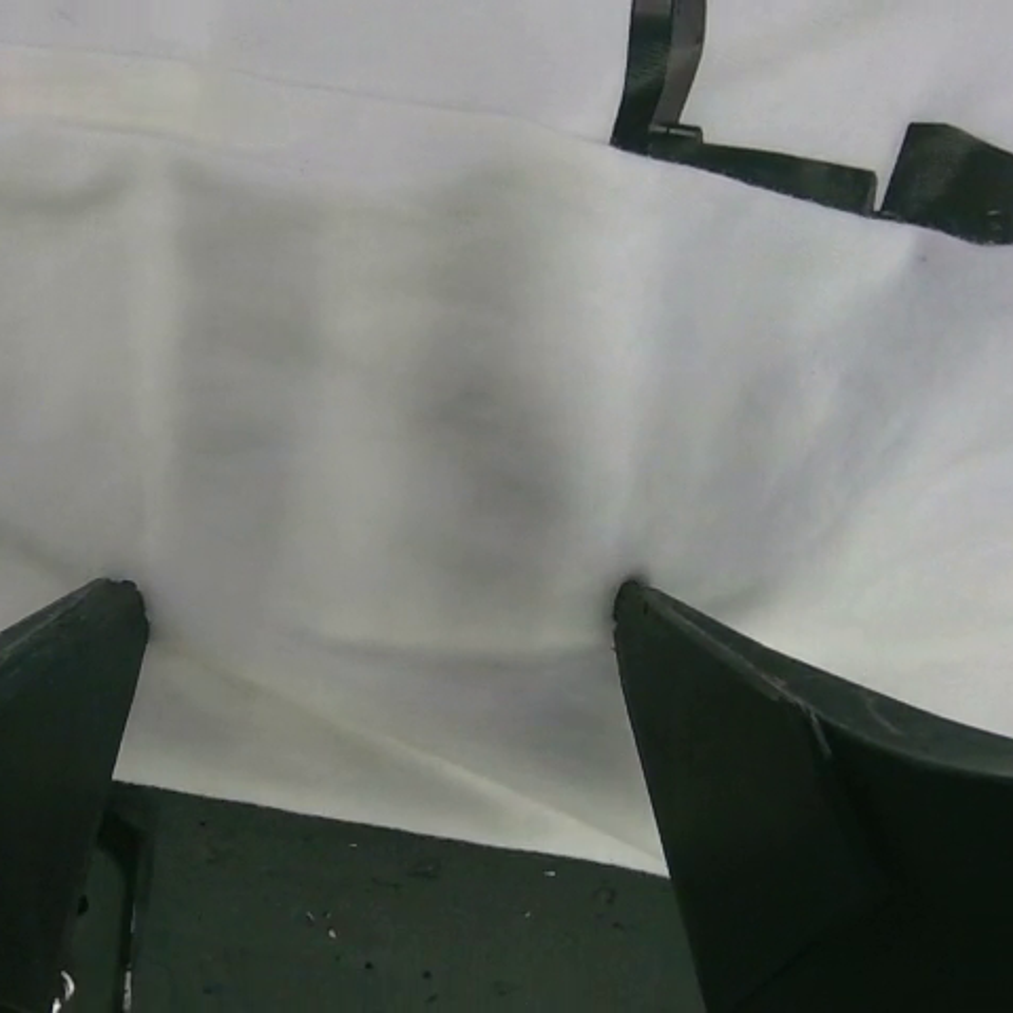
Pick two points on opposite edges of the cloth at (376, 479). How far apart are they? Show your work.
Physical size ≈ 13.1 cm
Edges: (330, 813), (429, 99)
Size in the image = sqrt((429 - 330)^2 + (813 - 99)^2) = 721 px
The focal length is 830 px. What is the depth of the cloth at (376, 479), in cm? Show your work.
Distance = focal length * physical size / size in the image = 830 * 13.1 / 721 = 15.1 cm
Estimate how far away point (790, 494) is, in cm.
13.9
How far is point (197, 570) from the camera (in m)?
0.149
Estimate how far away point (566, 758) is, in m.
0.158
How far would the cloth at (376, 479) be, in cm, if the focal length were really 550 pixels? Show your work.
Distance = focal length * physical size / size in the image = 550 * 13.1 / 721 = 10.0 cm
